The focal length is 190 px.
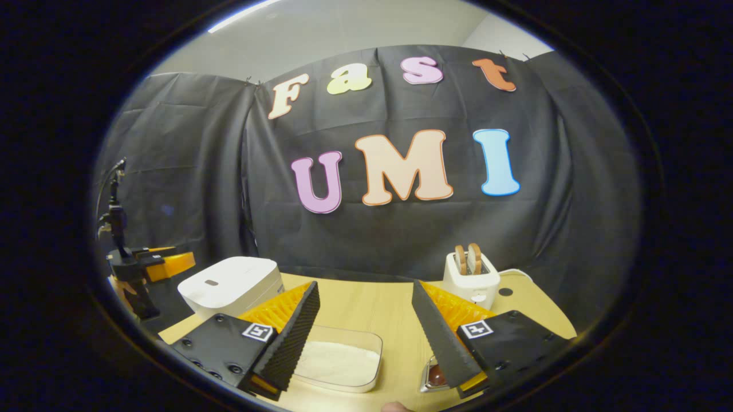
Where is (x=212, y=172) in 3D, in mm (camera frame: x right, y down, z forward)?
(-753, -209, 638)

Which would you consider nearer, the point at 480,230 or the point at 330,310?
the point at 330,310

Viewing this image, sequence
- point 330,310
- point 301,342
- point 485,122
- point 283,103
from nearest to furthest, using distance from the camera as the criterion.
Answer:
1. point 301,342
2. point 330,310
3. point 485,122
4. point 283,103

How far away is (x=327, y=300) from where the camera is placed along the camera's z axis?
0.55 metres

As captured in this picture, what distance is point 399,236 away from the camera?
2.401 ft

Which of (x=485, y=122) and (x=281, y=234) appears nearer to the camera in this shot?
(x=485, y=122)

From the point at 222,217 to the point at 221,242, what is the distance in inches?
5.52

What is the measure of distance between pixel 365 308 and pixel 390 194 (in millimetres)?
475

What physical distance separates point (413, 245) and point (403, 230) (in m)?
0.08

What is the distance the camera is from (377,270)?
78.5cm

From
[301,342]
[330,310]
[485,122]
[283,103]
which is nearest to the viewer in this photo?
[301,342]

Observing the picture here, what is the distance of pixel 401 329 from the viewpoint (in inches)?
15.17

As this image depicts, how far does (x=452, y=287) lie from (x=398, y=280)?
415 mm

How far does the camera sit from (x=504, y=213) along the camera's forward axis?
58.8cm

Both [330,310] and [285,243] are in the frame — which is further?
[285,243]

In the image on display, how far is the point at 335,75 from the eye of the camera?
662 mm

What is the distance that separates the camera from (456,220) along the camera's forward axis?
66.1 centimetres

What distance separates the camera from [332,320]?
43.6 cm

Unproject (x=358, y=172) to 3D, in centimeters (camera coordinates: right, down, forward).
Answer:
(-3.4, -17.1, 72.2)

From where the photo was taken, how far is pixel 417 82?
0.59 m

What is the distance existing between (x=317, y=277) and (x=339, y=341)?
0.56m

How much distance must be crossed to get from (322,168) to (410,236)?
493mm

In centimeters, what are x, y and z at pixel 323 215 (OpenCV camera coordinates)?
(-19.0, 2.6, 80.1)
